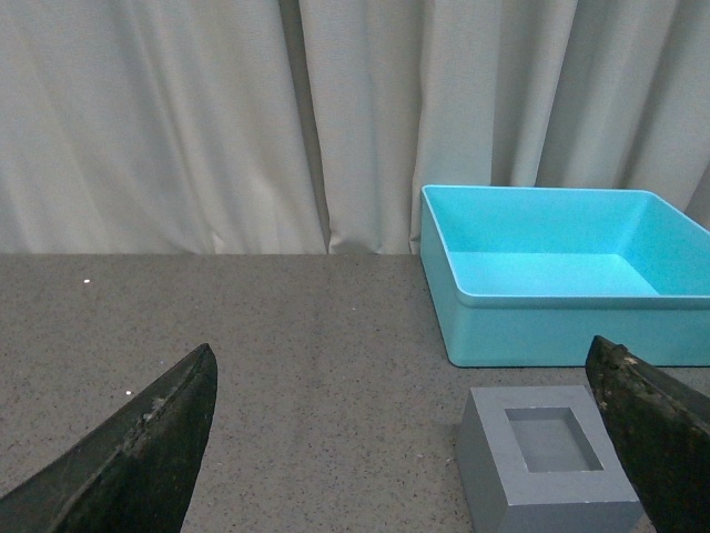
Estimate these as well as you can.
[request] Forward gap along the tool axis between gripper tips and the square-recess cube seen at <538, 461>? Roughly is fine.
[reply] Still 12 cm.
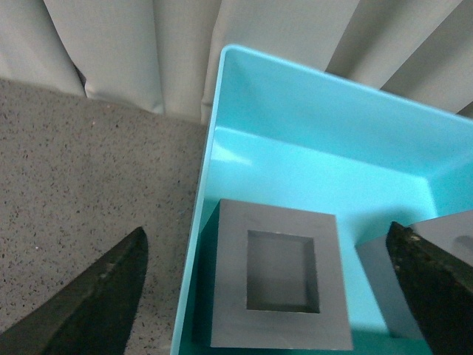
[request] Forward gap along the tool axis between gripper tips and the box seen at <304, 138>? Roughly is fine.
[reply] Still 24 cm.
